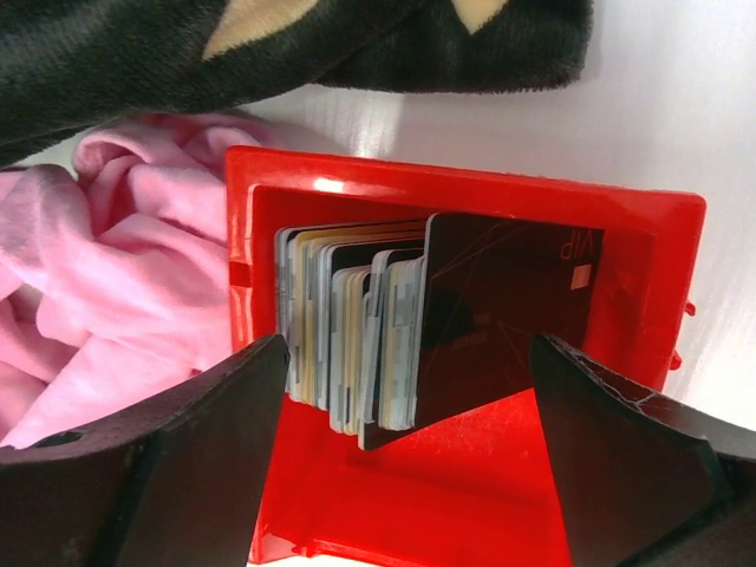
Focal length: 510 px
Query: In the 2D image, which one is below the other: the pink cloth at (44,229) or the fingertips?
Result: The fingertips appear below the pink cloth at (44,229) in the 2D image.
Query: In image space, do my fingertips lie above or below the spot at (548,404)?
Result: In the picture, the fingertips are above the spot at (548,404).
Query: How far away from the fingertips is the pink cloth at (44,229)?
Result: Around 129 millimetres, I'd say.
